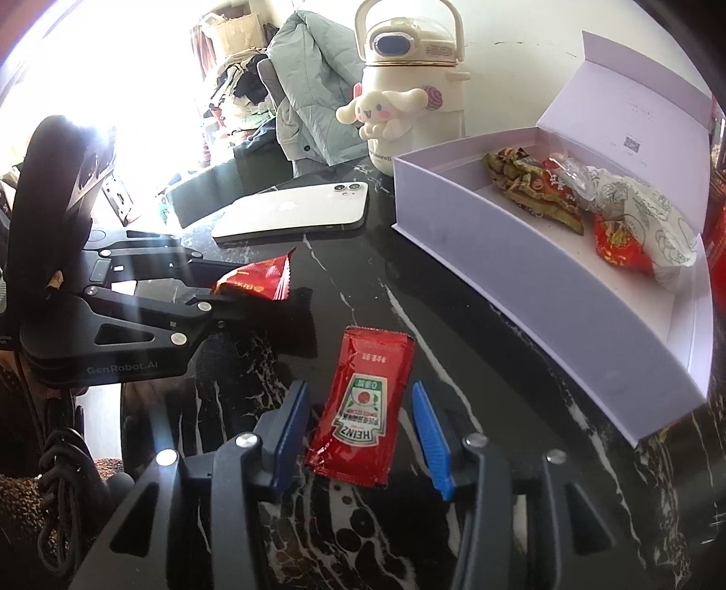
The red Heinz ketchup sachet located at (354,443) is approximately 0.03 m in width.
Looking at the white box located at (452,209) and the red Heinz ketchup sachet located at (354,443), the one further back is the white box.
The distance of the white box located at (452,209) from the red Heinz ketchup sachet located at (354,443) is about 0.13 m.
